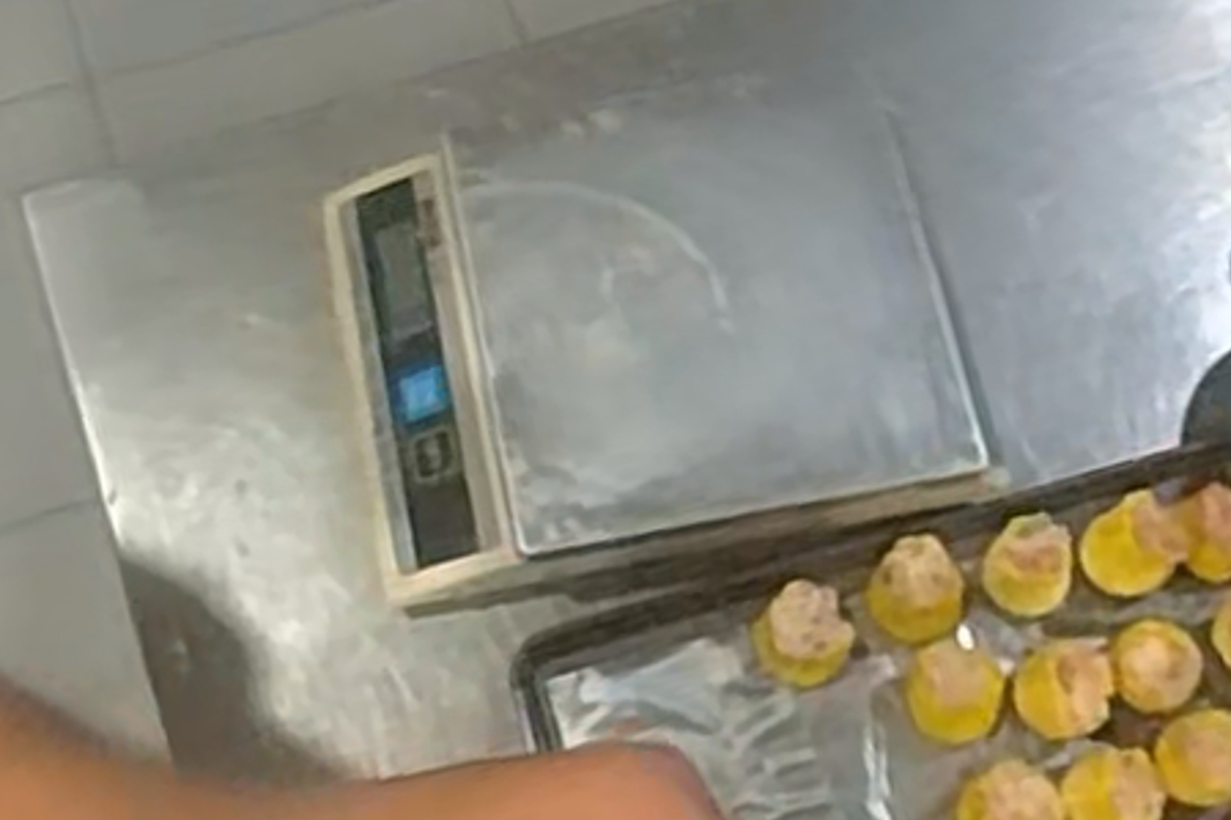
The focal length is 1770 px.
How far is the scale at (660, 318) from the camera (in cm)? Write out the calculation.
Edges: (359, 391), (939, 267)
True size ≈ 23.2 cm
Apparent size = √((939 − 359)² + (391 − 267)²) = 593 px
Depth = focal length × true size ÷ apparent size = 1770 × 23.2 ÷ 593 = 69.2 cm
